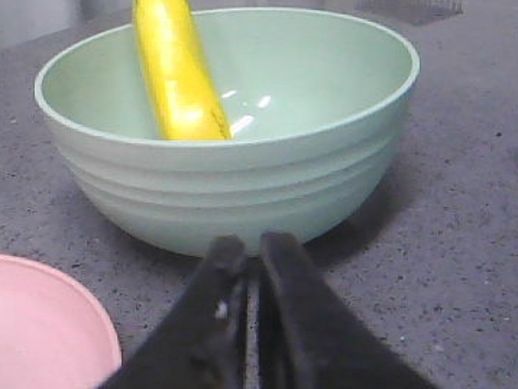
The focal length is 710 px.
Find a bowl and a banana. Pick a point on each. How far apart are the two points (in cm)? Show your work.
Bowl: pixel (313, 84), depth: about 44.8 cm
Banana: pixel (181, 88), depth: about 39.4 cm
Offset across the image: about 7.8 cm
Depth offset = 44.8 - 39.4 = 5.4 cm
Straight-line distance = sqrt(offset across the image^2 + depth offset^2) = sqrt(7.8^2 + 5.4^2) = 9.5 cm
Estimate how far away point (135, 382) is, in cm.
7.0
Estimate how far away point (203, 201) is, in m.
0.29
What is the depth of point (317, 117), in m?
0.45
